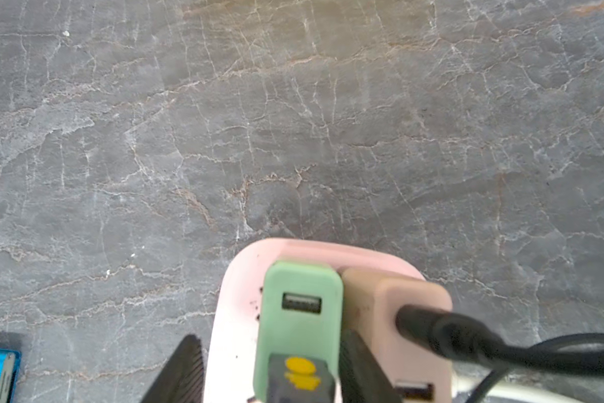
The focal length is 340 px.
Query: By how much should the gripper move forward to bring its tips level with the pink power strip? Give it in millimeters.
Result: 23 millimetres
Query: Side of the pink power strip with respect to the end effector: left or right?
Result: Left
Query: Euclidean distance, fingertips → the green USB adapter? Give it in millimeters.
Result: 15 millimetres
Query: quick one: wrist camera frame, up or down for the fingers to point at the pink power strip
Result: Down
